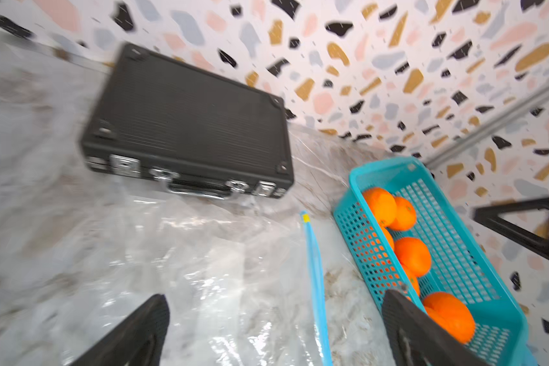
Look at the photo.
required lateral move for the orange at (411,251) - right
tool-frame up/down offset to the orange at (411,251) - down 20.9 cm
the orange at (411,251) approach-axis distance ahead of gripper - 24.8 cm
